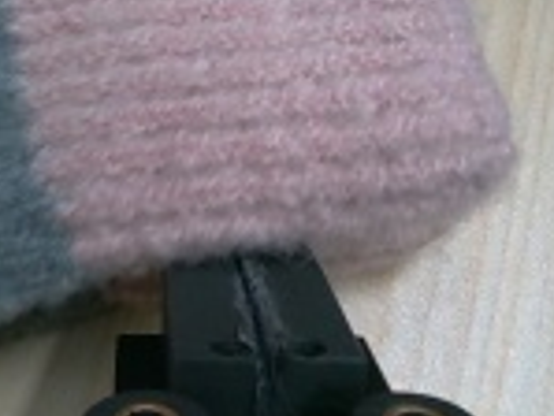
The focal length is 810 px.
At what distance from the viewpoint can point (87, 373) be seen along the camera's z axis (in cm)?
10.2

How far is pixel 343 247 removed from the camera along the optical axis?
0.311 feet

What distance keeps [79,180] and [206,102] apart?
0.054 feet

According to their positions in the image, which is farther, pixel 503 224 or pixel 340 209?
pixel 503 224

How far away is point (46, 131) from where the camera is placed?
10.1cm

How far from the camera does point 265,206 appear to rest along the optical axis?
88 mm

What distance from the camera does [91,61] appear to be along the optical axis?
0.103 m

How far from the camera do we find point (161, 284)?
87 mm

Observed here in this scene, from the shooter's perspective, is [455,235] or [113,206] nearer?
[113,206]

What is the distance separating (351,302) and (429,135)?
0.123ft

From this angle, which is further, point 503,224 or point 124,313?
point 503,224

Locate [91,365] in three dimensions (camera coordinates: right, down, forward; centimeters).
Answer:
(-2.4, 2.0, 10.1)

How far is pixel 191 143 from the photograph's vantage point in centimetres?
8.8

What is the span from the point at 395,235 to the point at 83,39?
1.85 inches

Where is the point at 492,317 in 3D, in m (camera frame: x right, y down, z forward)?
(0.032, 0.017, 0.128)

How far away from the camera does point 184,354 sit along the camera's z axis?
74mm

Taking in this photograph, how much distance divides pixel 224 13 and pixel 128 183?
0.071ft

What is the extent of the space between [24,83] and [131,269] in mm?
33

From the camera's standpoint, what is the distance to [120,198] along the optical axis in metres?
0.085

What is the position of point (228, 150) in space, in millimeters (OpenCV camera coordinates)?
(-5, -6, 87)
